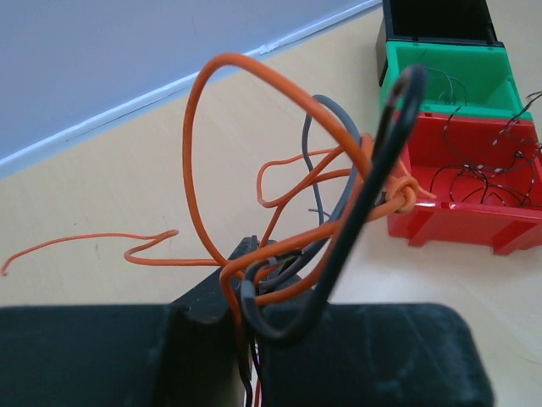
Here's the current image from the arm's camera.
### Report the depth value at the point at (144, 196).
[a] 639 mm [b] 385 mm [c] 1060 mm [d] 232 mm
b

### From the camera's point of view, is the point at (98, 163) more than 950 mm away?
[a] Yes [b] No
b

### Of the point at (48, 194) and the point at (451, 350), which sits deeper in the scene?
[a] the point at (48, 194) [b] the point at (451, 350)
a

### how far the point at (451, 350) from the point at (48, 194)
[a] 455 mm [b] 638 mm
a

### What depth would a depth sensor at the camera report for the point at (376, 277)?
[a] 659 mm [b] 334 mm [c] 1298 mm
b

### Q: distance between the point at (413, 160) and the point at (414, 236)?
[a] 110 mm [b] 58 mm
a

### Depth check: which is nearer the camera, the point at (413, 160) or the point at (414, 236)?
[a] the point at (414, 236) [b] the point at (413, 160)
a

